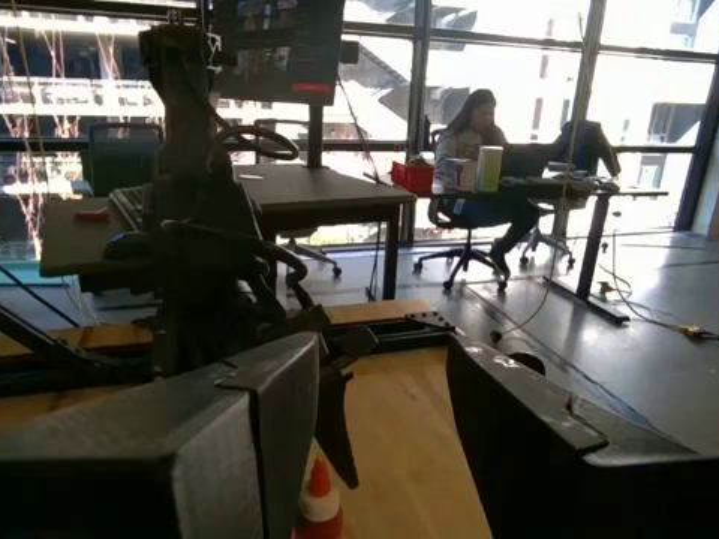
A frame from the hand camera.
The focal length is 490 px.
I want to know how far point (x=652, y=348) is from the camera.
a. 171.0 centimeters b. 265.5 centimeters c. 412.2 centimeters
b. 265.5 centimeters
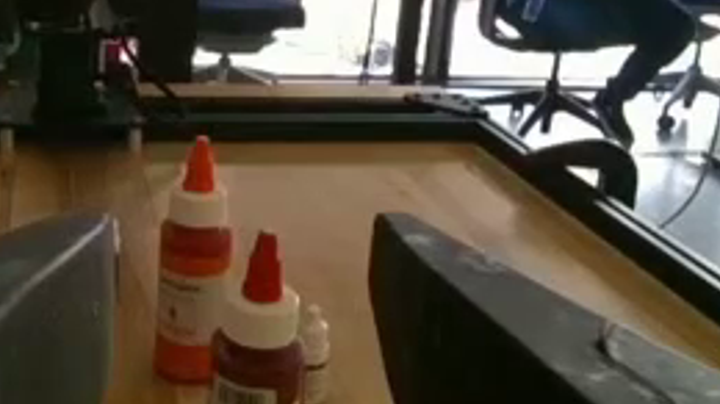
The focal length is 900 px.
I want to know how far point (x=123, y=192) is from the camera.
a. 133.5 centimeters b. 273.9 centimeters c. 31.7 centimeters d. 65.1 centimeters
d. 65.1 centimeters
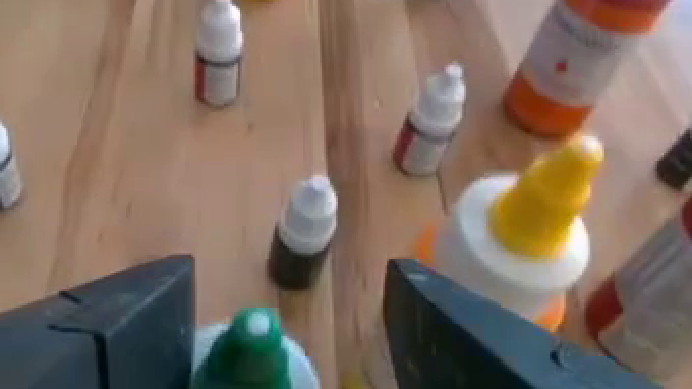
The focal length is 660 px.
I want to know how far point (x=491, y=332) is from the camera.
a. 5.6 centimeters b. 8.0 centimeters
b. 8.0 centimeters
